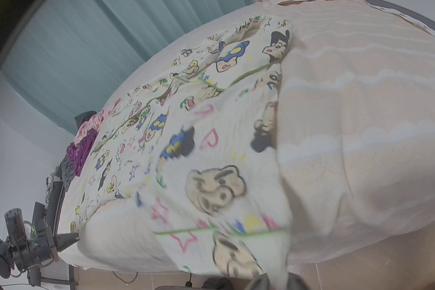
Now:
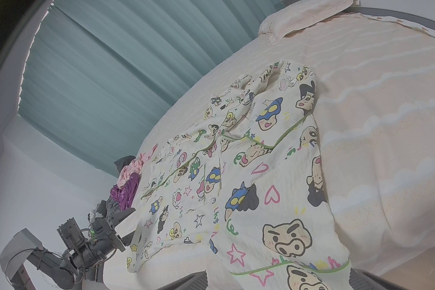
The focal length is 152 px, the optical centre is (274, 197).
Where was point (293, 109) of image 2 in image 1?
[259, 53]
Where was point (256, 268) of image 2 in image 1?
[178, 228]
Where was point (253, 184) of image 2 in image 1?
[191, 127]
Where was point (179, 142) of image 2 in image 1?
[139, 93]
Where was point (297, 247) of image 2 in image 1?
[223, 196]
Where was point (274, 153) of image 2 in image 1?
[225, 95]
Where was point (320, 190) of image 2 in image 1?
[267, 133]
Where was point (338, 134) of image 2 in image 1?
[304, 83]
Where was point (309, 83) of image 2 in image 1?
[283, 32]
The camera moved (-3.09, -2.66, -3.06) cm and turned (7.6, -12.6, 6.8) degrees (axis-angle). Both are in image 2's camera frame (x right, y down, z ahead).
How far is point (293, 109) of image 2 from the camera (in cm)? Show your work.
In image 1: (259, 53)
Lens distortion: too large to triangulate
Depth by eye ≈ 19.3 cm
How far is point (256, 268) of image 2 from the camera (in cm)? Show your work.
In image 1: (178, 228)
Lens distortion: too large to triangulate
Depth by eye ≈ 15.2 cm
